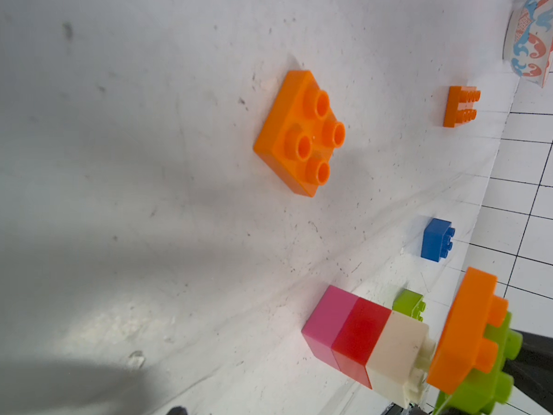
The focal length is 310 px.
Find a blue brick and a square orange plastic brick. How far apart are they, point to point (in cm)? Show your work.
Blue brick: pixel (439, 233), depth ≈ 31.9 cm
Square orange plastic brick: pixel (303, 132), depth ≈ 10.5 cm
Offset across the image ≈ 14.1 cm
Depth offset = 31.9 - 10.5 = 21.4 cm
Straight-line distance = sqrt(offset across the image^2 + depth offset^2) = sqrt(14.1^2 + 21.4^2) = 25.6 cm
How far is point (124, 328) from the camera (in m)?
0.09
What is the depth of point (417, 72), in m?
0.20
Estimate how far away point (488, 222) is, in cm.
68.8
